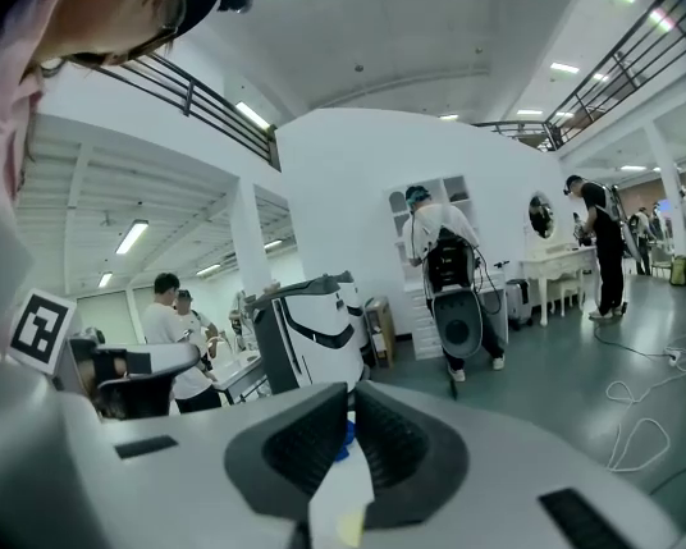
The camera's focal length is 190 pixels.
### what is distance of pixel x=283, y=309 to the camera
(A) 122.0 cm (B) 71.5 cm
A

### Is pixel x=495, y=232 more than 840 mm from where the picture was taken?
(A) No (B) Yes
B

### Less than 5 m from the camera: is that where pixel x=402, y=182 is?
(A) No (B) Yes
B

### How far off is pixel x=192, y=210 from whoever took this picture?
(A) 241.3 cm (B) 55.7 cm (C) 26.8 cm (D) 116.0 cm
A

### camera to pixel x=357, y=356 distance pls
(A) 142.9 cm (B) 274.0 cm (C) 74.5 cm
A

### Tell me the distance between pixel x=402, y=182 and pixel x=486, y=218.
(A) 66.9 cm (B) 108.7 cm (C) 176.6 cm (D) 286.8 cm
B

